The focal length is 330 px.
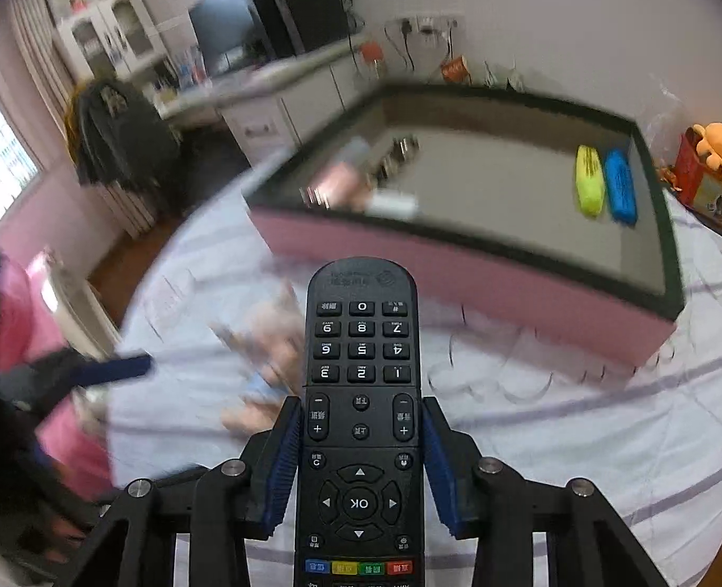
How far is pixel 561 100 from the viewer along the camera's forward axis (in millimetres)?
230

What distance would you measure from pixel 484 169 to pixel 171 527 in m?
0.308

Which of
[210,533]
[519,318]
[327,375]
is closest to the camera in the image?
[210,533]

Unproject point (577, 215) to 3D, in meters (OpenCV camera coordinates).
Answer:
(0.166, -0.064, 0.206)

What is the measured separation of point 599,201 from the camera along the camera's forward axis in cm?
19.2

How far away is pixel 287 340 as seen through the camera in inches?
6.32

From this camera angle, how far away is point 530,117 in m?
0.259

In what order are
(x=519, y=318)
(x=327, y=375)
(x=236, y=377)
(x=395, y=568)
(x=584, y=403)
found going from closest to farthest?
(x=395, y=568), (x=327, y=375), (x=584, y=403), (x=519, y=318), (x=236, y=377)

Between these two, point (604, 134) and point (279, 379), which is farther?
point (604, 134)

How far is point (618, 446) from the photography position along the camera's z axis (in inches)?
4.38

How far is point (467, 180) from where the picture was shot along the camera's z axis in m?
0.254

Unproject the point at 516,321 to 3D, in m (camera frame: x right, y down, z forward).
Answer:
(0.088, 0.015, 0.169)

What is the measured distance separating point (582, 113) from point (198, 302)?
392mm

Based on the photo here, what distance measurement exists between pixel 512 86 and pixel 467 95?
0.690 m

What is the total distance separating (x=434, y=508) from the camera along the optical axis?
4.85 inches

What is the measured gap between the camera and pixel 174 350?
0.220m

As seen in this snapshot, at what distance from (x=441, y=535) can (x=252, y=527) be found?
10.0 cm

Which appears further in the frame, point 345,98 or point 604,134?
point 345,98

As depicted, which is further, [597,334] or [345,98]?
[345,98]

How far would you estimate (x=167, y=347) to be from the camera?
0.736 feet

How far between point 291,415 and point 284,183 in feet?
0.663

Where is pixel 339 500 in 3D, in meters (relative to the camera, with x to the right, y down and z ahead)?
(-0.007, 0.066, 0.088)

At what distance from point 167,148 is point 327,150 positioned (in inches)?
43.89
